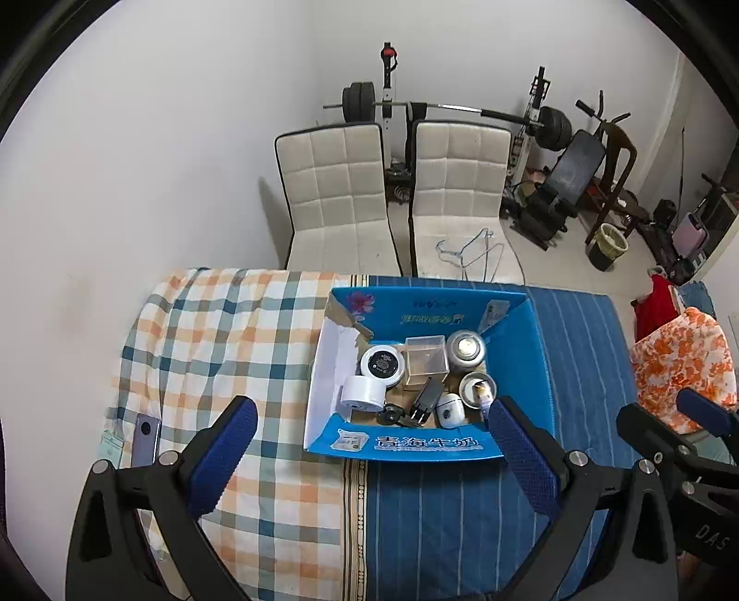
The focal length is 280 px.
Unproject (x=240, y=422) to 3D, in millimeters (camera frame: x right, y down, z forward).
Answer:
(-49, 40, 93)

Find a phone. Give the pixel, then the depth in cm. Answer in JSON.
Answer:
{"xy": [147, 439], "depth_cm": 40.6}

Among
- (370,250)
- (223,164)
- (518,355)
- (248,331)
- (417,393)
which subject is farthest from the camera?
(370,250)

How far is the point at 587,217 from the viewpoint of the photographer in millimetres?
1804

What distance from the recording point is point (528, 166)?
5.945 ft

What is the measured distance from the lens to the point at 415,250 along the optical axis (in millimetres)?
1027

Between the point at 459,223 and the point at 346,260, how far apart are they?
19.69 inches

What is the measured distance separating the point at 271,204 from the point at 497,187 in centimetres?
100.6

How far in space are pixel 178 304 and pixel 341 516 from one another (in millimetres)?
562

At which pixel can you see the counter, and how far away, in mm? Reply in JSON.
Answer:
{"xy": [444, 518], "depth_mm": 350}

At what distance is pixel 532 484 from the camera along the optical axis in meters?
0.069

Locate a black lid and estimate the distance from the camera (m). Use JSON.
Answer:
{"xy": [382, 364], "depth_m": 0.461}

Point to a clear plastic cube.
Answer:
[426,361]

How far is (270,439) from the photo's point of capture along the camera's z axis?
0.428 metres

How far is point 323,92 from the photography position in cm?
151.3

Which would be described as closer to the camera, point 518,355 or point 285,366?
point 518,355

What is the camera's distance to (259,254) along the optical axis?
3.808ft

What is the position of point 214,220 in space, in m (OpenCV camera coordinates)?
(-0.518, -0.310, 0.793)

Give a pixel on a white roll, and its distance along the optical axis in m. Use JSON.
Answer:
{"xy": [364, 393], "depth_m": 0.400}

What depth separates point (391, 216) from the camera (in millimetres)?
1771

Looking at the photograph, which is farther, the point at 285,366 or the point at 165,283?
the point at 165,283

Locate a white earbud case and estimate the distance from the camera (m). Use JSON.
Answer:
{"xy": [449, 410], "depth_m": 0.412}

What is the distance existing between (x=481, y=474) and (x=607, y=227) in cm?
195.6
